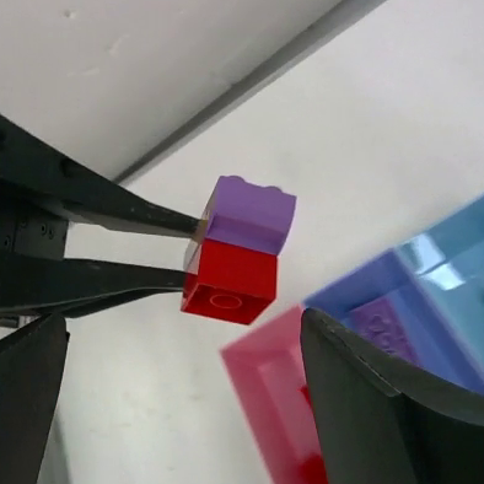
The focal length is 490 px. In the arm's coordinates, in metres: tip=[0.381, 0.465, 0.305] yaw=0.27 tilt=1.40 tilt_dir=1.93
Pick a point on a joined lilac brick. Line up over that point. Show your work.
Joined lilac brick: pixel (248, 216)
Going straight down, the gripper lands at: (358, 439)
Offset right in the picture ≈ 0.014 m, ignoring height (the point only appears left of the landing spot because of the viewpoint)
Offset up in the picture ≈ 0.048 m
Picture right, in the arm's axes = (cos(yaw), sin(yaw)) = (cos(0.27), sin(0.27)) = (0.964, 0.267)
Picture up, in the arm's axes = (-sin(yaw), cos(yaw)) = (-0.267, 0.964)
Move = offset right * picture right + offset up * picture up = 0.014 * (0.964, 0.267) + 0.048 * (-0.267, 0.964) = (0.001, 0.050) m
Target = tip + move = (0.381, 0.465) + (0.001, 0.050) = (0.382, 0.515) m
Length of the move = sqrt(0.001^2 + 0.050^2) = 0.050 m
Lined up already (within 0.02 m)? 0.050 >= 0.02, so no
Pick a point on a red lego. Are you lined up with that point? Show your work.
Red lego: pixel (231, 279)
Going straight down, the gripper lands at: (358, 439)
Offset right in the picture ≈ 0.003 m
Offset up in the picture ≈ 0.027 m
Picture right, in the arm's axes = (cos(yaw), sin(yaw)) = (cos(0.27), sin(0.27)) = (0.964, 0.267)
Picture up, in the arm's axes = (-sin(yaw), cos(yaw)) = (-0.267, 0.964)
Move = offset right * picture right + offset up * picture up = 0.003 * (0.964, 0.267) + 0.027 * (-0.267, 0.964) = (-0.004, 0.027) m
Target = tip + move = (0.381, 0.465) + (-0.004, 0.027) = (0.377, 0.492) m
Length of the move = sqrt((-0.004)^2 + 0.027^2) = 0.027 m
Lined up (within 0.02 m)? 0.027 >= 0.02, so no
